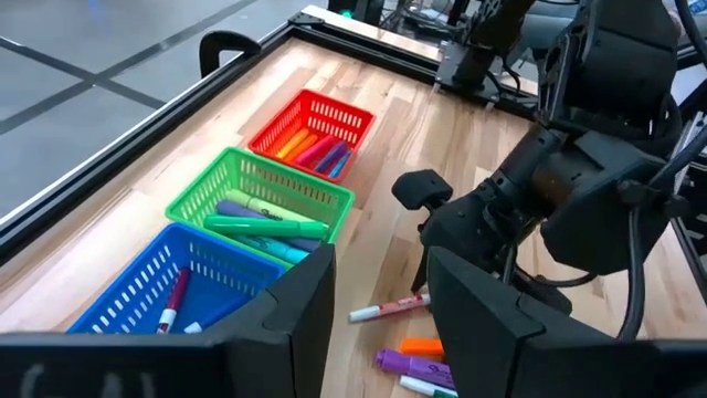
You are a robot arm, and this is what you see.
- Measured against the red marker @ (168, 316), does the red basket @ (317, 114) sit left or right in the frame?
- Right
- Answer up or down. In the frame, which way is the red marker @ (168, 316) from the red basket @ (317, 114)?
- Down
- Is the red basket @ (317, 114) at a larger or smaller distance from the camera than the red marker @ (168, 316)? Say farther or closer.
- Farther
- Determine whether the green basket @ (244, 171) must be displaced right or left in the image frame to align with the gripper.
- Right
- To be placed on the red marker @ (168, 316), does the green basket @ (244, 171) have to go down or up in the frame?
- Down
